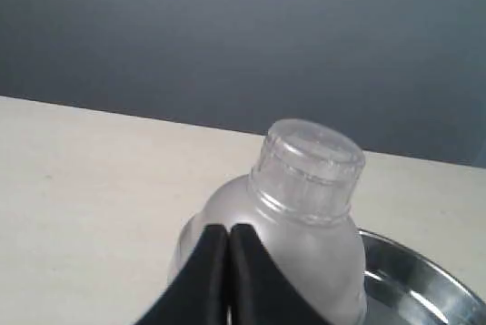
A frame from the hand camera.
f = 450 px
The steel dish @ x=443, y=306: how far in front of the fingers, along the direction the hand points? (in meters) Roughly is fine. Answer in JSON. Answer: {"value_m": 0.26}
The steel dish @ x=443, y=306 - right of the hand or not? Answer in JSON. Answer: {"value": true}
